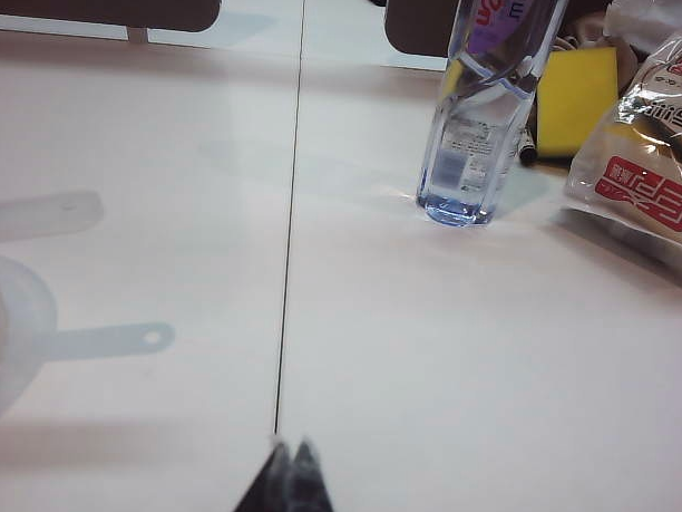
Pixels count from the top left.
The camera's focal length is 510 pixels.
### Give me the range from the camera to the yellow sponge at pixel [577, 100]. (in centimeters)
Approx. 46.6 cm.

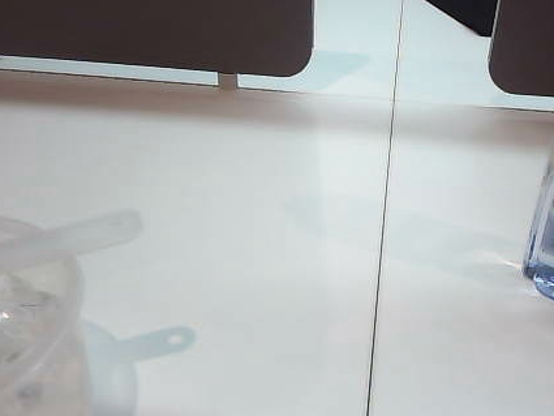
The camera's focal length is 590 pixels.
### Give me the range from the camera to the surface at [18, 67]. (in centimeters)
Approx. 76.8 cm.

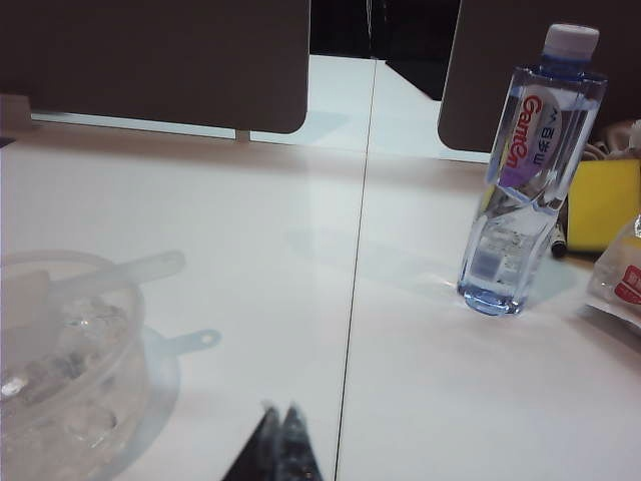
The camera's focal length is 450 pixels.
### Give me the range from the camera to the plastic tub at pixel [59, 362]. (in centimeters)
Approx. 30.1 cm.

